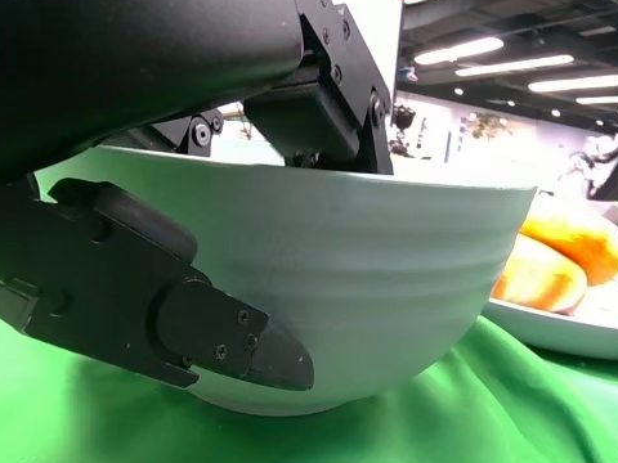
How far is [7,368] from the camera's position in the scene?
0.199 m

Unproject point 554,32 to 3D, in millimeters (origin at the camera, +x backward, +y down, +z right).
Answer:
(-5286, -2136, 2635)

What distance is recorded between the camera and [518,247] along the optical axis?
1.071 ft

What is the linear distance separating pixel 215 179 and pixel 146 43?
0.066 metres

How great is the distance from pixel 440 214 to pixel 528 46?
6.086 meters

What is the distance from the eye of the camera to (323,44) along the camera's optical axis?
0.423 feet

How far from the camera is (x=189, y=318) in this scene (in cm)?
11.2

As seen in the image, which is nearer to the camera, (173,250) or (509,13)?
(173,250)

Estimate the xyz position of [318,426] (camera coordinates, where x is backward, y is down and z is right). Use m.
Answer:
(-0.186, 0.070, 0.003)

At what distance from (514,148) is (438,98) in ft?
3.356

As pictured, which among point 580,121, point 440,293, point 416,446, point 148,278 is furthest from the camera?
point 580,121

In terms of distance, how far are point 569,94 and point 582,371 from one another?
6163 millimetres

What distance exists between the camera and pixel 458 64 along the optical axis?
5610mm

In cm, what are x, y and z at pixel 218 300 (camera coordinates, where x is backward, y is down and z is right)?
(-11.9, 1.6, -2.1)

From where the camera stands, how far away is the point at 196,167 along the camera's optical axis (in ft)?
0.464

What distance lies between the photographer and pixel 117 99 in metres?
0.077

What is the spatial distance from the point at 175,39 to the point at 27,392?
6.25 inches

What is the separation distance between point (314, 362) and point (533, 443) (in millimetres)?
98

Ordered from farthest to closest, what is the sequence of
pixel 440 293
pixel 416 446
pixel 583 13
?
pixel 583 13 → pixel 416 446 → pixel 440 293

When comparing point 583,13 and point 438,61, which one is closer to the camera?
point 583,13

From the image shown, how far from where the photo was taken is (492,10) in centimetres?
503.4

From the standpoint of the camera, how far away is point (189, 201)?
5.70 inches

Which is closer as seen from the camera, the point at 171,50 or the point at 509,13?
the point at 171,50
